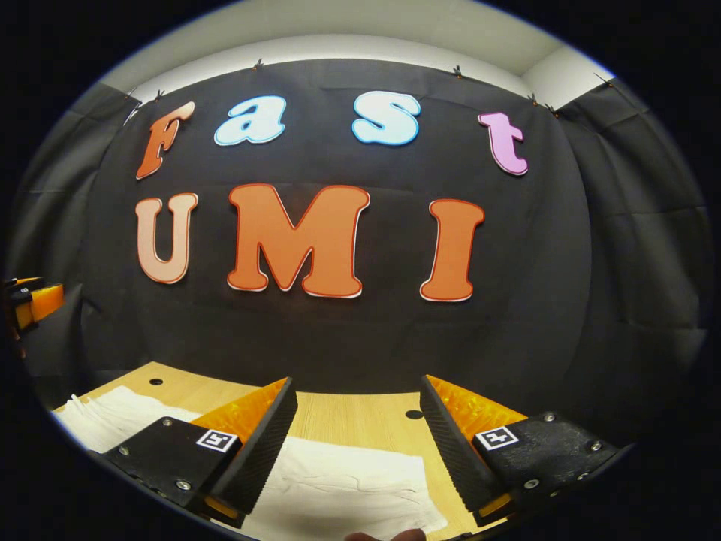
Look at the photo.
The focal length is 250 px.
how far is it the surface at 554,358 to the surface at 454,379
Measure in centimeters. 46.8 cm
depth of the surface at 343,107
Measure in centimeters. 54.4 cm
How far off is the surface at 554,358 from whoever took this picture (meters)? 0.691 m
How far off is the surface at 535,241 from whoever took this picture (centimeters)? 62.2 cm
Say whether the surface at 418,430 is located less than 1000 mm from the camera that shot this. Yes
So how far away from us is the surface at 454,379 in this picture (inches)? 26.9 in
